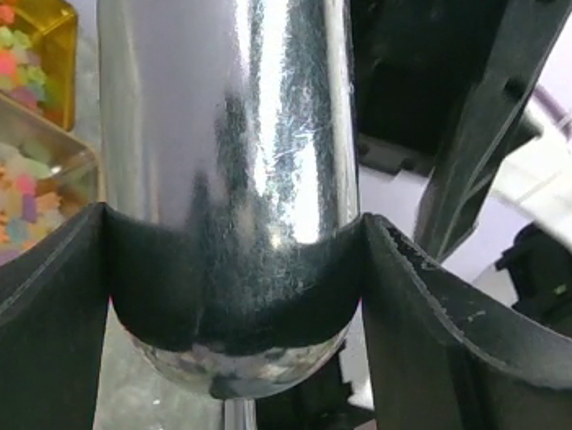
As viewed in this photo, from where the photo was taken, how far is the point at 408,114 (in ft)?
0.819

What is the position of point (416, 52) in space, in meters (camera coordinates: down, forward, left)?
(-0.060, 0.233, -0.048)

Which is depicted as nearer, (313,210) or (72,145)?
(313,210)

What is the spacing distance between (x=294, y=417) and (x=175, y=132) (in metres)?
0.614

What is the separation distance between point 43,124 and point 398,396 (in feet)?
1.654

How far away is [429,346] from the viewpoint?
8.6cm

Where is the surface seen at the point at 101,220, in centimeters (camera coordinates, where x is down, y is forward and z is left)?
(0.1, 13.2, 3.8)

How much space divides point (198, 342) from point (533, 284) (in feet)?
1.529

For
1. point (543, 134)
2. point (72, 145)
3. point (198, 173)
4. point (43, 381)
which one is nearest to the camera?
point (43, 381)

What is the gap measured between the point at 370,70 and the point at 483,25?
0.143 feet

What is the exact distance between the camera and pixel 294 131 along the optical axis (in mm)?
117

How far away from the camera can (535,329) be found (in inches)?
3.35

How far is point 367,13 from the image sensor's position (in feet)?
0.781

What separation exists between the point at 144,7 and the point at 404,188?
0.794 metres

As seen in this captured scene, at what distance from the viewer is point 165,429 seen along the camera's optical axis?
61.3 centimetres

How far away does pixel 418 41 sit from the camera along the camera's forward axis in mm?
230

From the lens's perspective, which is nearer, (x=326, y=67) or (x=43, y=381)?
(x=43, y=381)

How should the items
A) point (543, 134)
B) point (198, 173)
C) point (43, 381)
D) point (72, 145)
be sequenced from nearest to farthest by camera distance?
point (43, 381), point (198, 173), point (543, 134), point (72, 145)

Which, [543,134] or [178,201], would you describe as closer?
[178,201]

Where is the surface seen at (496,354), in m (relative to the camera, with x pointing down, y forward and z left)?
(0.015, 0.073, -0.023)

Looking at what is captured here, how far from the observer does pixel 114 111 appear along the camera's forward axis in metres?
0.124

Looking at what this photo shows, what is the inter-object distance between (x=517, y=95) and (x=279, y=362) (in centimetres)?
13.5

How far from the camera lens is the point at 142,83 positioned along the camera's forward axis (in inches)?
4.65
